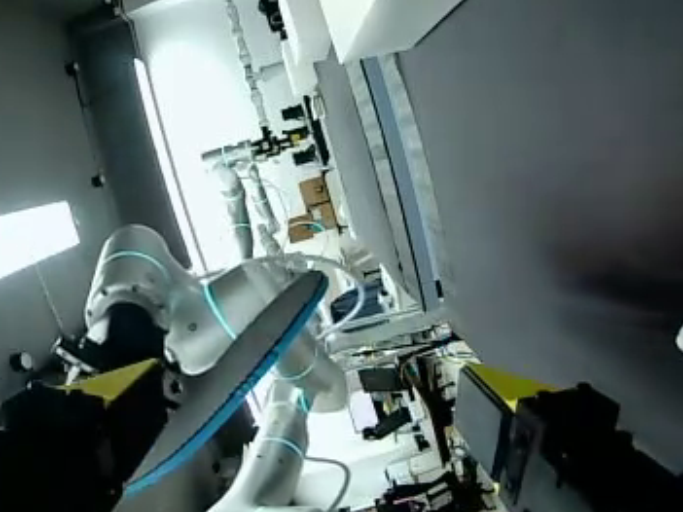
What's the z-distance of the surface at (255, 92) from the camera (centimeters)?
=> 356.6
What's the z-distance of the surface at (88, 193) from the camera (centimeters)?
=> 388.1
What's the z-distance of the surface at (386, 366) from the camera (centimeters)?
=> 237.1
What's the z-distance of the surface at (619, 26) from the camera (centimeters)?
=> 23.1
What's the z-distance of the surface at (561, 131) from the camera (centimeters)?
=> 37.2
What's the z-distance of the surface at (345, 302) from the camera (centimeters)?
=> 368.3
